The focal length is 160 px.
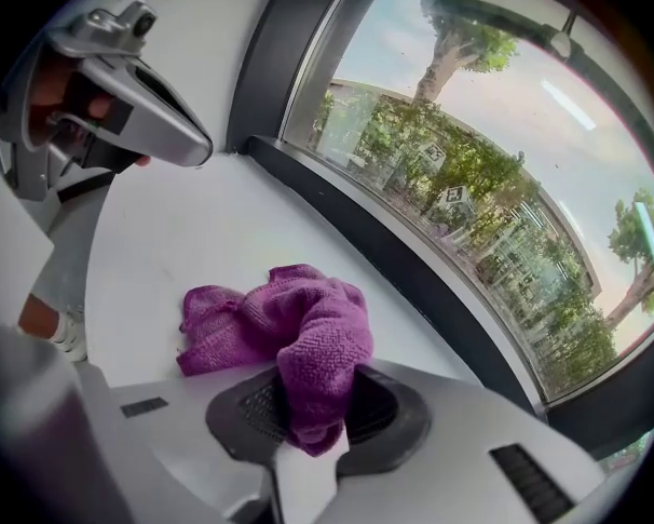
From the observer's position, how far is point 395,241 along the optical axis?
0.611 feet

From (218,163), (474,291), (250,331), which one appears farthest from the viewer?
(218,163)

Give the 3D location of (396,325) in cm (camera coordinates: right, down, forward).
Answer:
(7.6, 6.9, 16.3)

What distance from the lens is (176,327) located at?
9.4 centimetres

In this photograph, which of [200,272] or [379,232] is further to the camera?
[379,232]

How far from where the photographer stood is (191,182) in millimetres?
207

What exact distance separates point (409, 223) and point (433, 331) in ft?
0.52

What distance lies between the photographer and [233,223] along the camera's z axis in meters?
0.18

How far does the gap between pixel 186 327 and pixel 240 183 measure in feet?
0.78

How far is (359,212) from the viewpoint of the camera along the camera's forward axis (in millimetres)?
207

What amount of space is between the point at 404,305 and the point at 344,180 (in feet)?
0.70

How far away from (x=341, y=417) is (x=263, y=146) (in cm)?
42.5

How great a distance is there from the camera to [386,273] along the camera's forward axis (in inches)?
8.05

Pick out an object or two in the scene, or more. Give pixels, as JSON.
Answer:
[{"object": "crumpled purple terry cloth", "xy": [302, 335]}]

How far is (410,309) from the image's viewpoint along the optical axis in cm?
18.5

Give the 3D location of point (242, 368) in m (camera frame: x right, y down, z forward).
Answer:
(-0.044, 0.055, 0.069)

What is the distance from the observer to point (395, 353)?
140mm

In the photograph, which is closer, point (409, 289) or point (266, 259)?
point (266, 259)
